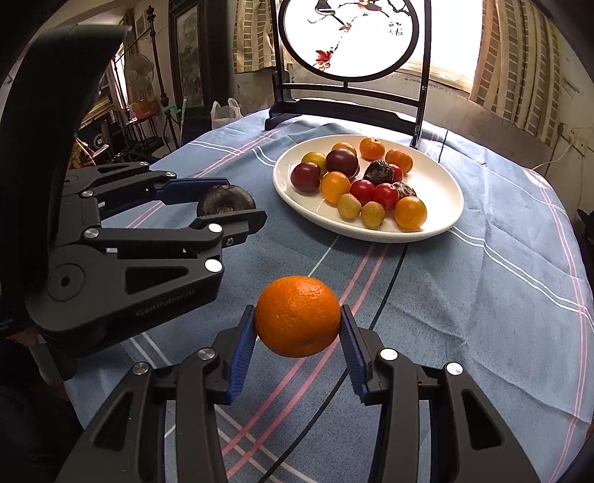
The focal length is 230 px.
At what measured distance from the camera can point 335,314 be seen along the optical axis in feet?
0.35

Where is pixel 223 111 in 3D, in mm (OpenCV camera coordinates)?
(-449, -847, 1127)

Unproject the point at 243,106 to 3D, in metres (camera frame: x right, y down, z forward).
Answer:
(-0.387, -1.024, 1.332)

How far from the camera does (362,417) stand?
125mm

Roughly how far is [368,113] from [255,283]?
17.22 inches

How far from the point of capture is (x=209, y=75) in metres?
1.09

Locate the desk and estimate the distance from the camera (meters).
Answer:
[483,297], 0.175 meters

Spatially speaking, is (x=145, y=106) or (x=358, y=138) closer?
(x=358, y=138)

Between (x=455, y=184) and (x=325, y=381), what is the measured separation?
0.959ft

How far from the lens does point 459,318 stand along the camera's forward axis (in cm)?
16.5

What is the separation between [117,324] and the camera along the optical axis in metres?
0.06

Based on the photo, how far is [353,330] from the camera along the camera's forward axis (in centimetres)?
9.4

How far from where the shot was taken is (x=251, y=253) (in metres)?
0.23

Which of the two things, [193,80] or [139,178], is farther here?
[193,80]

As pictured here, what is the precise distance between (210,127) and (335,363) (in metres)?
1.70

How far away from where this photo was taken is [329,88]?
41.3 cm

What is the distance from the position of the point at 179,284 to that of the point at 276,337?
51 mm

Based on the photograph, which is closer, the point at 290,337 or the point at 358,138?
the point at 290,337
